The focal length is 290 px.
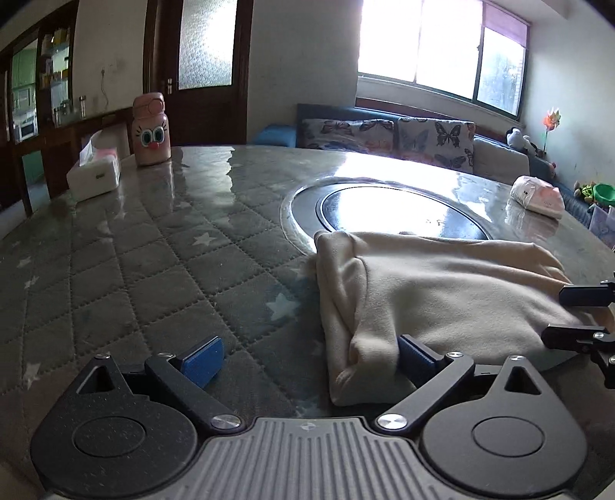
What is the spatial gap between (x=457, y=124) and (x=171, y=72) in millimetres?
2308

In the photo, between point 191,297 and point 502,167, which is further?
point 502,167

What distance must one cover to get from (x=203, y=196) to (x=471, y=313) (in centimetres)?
33.7

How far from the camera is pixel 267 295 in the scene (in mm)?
207

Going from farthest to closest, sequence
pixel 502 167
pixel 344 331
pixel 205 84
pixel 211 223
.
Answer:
1. pixel 205 84
2. pixel 502 167
3. pixel 211 223
4. pixel 344 331

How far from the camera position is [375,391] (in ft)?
0.44

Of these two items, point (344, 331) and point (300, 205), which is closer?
point (344, 331)

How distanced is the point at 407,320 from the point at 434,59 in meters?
3.10

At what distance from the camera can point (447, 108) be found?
2.23 meters

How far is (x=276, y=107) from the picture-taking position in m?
1.78

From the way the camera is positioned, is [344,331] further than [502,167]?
No

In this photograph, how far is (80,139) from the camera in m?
1.19

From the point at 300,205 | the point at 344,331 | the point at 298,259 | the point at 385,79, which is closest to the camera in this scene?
the point at 344,331

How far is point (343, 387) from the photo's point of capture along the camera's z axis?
13.4cm

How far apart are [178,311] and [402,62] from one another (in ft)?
9.77

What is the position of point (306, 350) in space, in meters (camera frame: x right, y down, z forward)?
(-0.002, 0.048, 0.170)

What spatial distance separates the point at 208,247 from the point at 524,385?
255 millimetres

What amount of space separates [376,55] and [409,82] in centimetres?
41.6

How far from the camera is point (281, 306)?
19.9cm

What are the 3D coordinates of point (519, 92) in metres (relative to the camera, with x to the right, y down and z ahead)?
(2.412, -2.055, 2.106)

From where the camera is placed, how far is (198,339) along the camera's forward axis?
16.8 centimetres

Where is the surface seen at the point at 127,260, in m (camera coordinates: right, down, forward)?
(-0.170, -0.010, 0.228)

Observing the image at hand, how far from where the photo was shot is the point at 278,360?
162 mm
